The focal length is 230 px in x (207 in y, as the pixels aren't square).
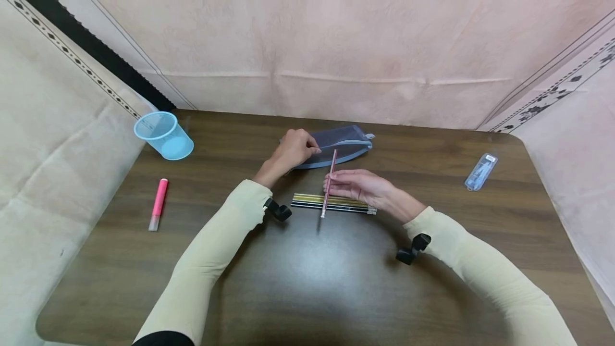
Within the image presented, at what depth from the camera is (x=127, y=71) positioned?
0.51m

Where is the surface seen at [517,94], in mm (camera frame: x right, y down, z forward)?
(479, -200, 523)

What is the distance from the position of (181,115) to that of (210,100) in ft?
0.41

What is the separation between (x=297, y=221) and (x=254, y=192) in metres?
0.14

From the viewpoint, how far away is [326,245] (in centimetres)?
46.5

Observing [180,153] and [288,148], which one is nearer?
[288,148]

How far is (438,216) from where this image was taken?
37.4 cm

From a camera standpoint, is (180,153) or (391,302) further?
(180,153)

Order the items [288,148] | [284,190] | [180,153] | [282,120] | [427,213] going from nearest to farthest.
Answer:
[427,213], [288,148], [284,190], [180,153], [282,120]

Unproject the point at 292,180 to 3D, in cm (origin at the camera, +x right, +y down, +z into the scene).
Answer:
(-4.1, 2.0, 54.5)

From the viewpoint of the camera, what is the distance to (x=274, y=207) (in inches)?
16.25

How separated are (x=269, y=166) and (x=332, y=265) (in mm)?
244

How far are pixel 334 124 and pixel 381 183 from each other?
0.29 metres

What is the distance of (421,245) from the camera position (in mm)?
382

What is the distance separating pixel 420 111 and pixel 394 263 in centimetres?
41.3

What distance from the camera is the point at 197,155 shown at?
58.7 centimetres

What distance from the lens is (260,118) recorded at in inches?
26.04

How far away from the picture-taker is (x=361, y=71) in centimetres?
47.9

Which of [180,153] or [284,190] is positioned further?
[180,153]

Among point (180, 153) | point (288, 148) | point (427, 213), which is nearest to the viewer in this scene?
point (427, 213)

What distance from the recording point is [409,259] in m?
0.37

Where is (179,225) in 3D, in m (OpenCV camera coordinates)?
(-0.280, 0.125, 0.491)

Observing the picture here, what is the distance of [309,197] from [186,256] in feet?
0.88
